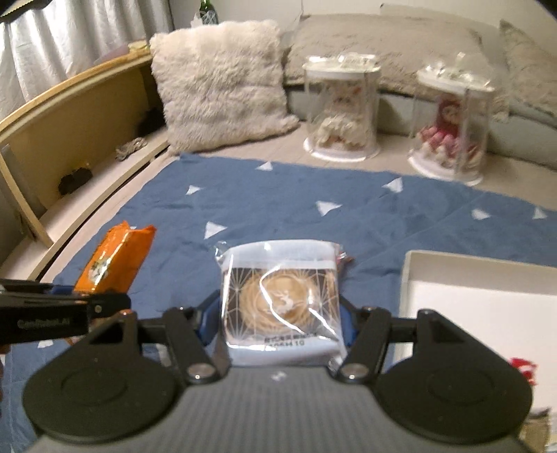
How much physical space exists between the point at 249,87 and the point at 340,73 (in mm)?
250

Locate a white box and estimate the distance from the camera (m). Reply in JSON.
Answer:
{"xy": [480, 303], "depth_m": 0.248}

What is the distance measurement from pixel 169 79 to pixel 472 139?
0.740 meters

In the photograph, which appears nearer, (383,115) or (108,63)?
(108,63)

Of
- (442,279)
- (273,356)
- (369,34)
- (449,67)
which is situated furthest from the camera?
(369,34)

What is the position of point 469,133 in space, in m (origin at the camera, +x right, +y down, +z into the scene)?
(0.403, -0.217, 0.403)

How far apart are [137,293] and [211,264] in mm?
119

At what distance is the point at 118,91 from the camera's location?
0.670 meters

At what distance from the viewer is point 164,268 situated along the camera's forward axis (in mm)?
357

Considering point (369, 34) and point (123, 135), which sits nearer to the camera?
point (369, 34)

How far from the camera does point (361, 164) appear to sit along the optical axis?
1.835ft

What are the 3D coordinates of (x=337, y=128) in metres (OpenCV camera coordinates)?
(0.133, -0.247, 0.544)

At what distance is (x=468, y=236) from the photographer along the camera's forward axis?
321mm

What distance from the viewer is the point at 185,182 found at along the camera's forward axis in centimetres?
51.2

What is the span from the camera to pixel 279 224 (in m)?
0.411

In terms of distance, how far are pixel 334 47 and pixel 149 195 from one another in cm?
63.5

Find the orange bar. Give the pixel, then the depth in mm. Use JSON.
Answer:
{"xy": [115, 258], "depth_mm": 164}

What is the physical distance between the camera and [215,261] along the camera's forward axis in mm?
368

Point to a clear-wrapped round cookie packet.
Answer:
(282, 299)

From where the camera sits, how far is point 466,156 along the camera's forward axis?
42.6 centimetres
